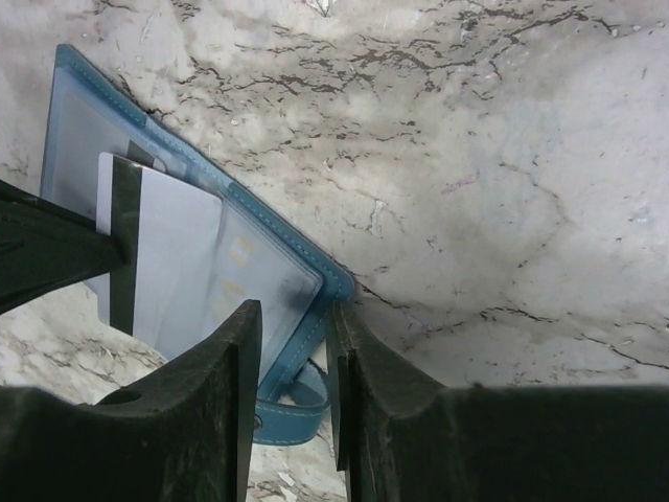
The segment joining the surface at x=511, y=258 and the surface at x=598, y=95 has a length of 1.7 inches.
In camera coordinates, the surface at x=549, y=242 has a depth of 4.7 inches.
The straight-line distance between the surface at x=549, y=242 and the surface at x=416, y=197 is 1.4 inches.
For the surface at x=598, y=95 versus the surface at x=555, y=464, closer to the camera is the surface at x=555, y=464.
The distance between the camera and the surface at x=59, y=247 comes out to 6.7 inches.
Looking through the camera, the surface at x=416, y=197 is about 5.2 inches away.
